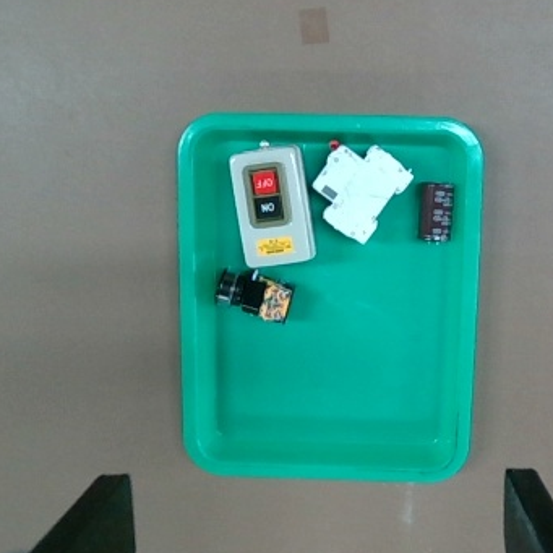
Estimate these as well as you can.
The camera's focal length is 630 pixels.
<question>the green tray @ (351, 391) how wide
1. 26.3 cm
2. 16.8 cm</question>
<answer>1</answer>
